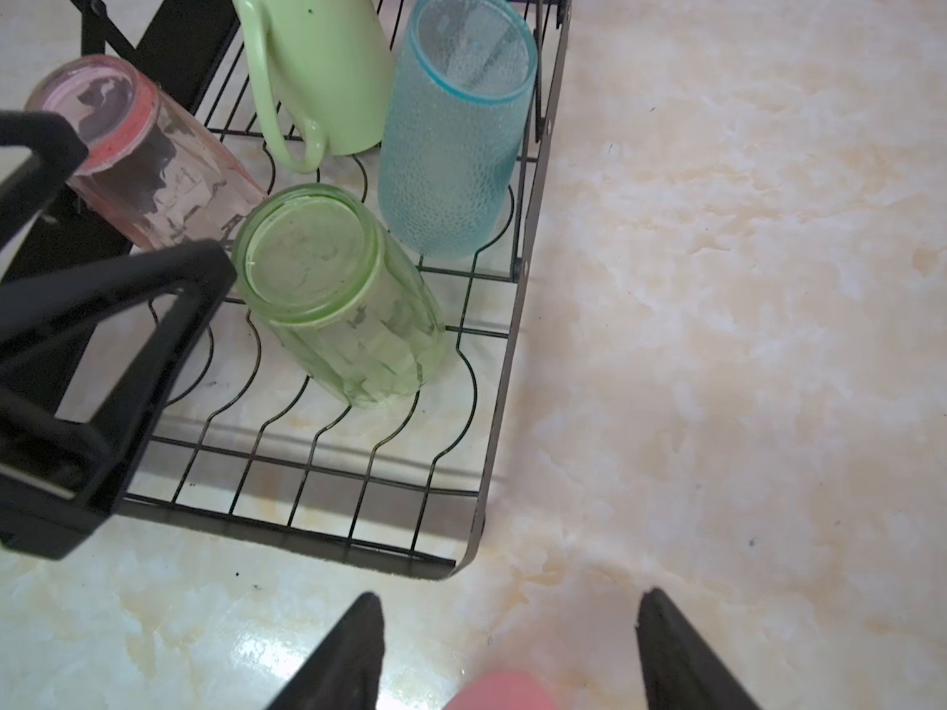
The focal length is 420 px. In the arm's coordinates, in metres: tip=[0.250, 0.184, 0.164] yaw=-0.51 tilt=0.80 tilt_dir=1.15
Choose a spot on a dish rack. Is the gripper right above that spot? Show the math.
Dish rack: at (278, 467)
Where the gripper would land: (524, 565)
Offset right in the image ≈ -0.155 m
Offset up in the image ≈ 0.053 m
Image right, in the arm's axes = (cos(yaw), sin(yaw)) = (cos(-0.51), sin(-0.51)) = (0.873, -0.488)
Image up, in the arm's axes = (-sin(yaw), cos(yaw)) = (0.488, 0.873)
Move = offset right × image right + offset up × image up = -0.155 × (0.873, -0.488) + 0.053 × (0.488, 0.873) = (-0.109, 0.122) m
New position = tip + move = (0.250, 0.184) + (-0.109, 0.122) = (0.141, 0.306) m
Length of the move = √((-0.109)² + 0.122²) = 0.164 m
Lined up (within 0.02 m)? 0.164 ≥ 0.02, so no
